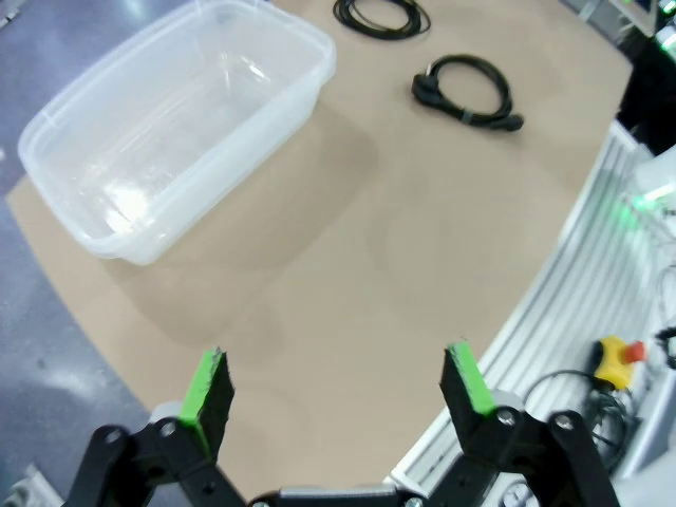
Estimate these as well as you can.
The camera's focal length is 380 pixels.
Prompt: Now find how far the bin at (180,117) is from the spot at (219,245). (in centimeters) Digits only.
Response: 18.5

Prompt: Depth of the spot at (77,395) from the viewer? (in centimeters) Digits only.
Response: 109.1

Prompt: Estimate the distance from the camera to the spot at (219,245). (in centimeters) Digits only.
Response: 40.9

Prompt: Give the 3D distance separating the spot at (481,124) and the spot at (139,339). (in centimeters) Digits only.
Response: 52.1

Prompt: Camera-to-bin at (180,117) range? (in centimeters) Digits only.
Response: 44.2

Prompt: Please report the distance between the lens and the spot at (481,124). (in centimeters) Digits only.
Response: 50.0

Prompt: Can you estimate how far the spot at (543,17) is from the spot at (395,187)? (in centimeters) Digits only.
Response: 64.2

